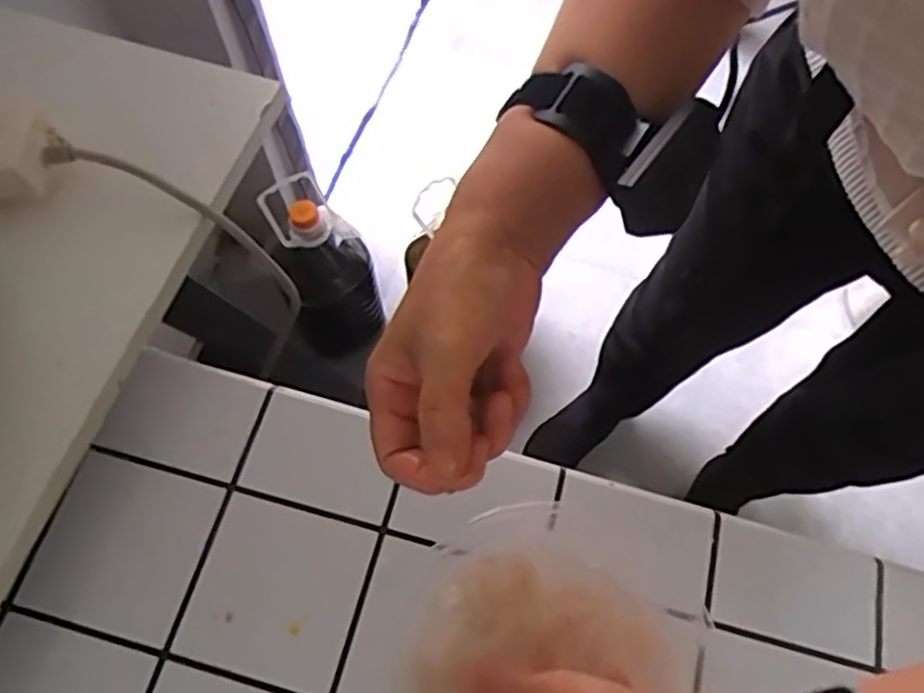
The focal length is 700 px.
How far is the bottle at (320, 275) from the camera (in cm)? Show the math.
Edge pixels: (290, 176), (358, 349)
Physical size ≈ 26.9 cm
Size in pixels = √((358 - 290)² + (349 - 176)²) = 186 px
Distance from the camera = focal length × physical size / size in pixels = 700 × 26.9 / 186 = 101.2 cm
